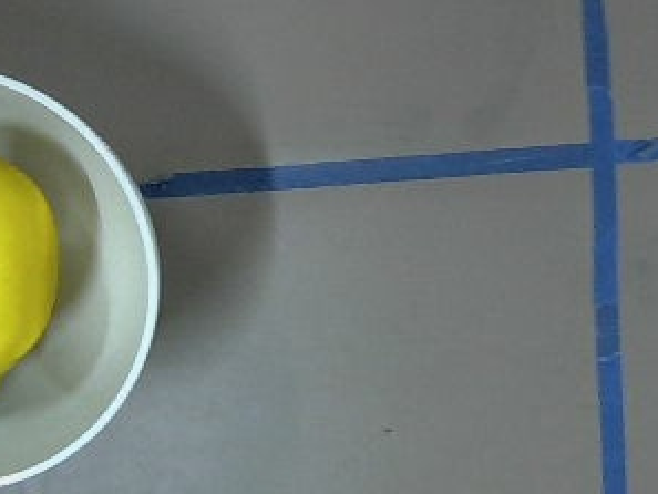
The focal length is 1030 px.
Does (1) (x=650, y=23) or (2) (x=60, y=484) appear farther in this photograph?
(2) (x=60, y=484)

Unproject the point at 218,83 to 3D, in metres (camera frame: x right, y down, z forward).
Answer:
(-0.045, -0.066, 0.418)

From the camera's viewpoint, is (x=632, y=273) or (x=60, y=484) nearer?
(x=632, y=273)

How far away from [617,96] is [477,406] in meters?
0.139

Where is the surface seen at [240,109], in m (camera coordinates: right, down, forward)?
(-0.036, -0.056, 0.419)

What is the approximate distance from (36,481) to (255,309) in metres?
0.122

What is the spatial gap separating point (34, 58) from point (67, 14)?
0.89 inches

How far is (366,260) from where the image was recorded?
423mm

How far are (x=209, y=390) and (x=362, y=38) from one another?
0.522 feet

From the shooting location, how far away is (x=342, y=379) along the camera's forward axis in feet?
1.412

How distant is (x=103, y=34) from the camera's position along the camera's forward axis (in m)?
0.419

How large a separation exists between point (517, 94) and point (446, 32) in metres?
0.038

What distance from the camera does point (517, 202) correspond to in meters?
0.416

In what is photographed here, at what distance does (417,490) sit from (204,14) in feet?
0.707

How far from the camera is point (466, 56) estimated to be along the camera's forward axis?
41.0cm

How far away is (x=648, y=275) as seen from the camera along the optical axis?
41.6 centimetres

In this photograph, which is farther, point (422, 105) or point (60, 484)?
point (60, 484)

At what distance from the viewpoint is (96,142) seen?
1.151 feet

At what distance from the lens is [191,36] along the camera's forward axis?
16.40 inches

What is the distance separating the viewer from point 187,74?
41.9 centimetres

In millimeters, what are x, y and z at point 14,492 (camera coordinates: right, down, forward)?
(-135, 106, 448)
